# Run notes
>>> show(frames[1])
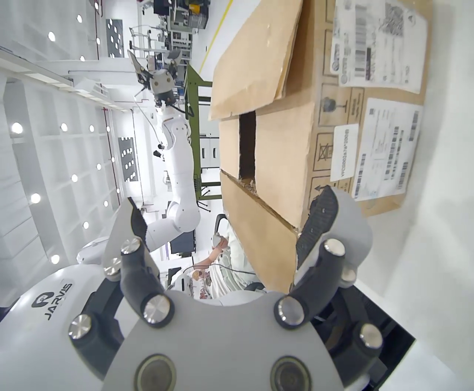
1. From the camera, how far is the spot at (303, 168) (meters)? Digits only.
0.16
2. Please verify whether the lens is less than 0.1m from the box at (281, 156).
no
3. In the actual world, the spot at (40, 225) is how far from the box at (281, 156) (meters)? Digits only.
5.90
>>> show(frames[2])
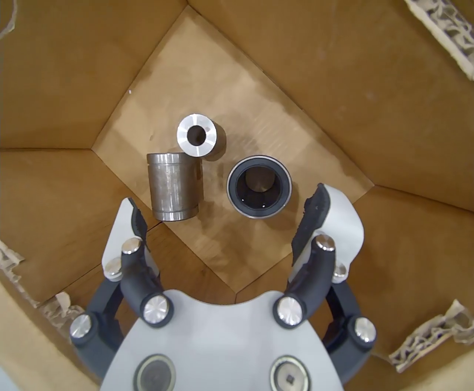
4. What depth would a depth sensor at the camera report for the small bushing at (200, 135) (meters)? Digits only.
0.17
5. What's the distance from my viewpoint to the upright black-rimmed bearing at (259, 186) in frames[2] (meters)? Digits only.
0.20
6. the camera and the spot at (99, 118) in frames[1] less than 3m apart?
no
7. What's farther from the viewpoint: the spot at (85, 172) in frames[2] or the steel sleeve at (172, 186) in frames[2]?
spot at (85, 172) in frames[2]
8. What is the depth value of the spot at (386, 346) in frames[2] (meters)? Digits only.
0.08
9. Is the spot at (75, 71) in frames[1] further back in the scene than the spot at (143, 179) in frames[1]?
no
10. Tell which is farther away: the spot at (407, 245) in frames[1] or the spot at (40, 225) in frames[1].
spot at (40, 225) in frames[1]
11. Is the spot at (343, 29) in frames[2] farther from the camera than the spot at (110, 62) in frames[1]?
no
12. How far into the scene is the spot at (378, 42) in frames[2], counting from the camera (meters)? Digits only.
0.06
